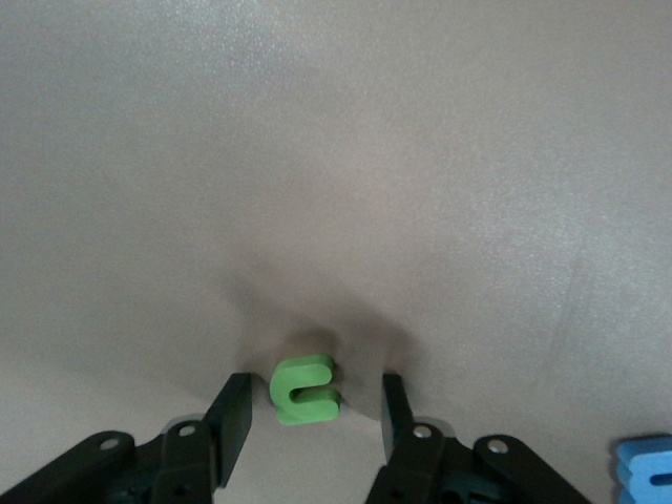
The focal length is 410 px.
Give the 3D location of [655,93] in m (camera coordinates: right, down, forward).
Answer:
(0.100, -0.051, 0.128)

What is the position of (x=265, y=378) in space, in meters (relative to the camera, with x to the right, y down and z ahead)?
(-0.028, 0.047, 0.156)

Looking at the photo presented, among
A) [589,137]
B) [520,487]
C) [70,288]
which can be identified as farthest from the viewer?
[70,288]

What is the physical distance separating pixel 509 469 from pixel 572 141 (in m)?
0.102

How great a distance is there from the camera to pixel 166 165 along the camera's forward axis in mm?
140

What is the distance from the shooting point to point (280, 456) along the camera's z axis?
6.40 inches

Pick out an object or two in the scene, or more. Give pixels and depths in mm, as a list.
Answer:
- green letter [284,389]: 148 mm

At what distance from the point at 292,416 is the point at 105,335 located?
0.078 meters

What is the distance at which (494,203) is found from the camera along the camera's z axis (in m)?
0.137

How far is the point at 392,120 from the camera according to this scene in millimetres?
133

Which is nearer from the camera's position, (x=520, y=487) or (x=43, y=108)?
(x=520, y=487)

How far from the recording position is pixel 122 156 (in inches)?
5.52

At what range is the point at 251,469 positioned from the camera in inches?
6.47

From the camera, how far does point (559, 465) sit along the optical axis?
15.8cm

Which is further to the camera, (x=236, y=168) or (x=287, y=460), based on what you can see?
(x=287, y=460)

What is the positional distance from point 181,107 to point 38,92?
4.9 centimetres

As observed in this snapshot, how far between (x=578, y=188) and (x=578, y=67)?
1.49 inches

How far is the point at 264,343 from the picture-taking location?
0.152 metres
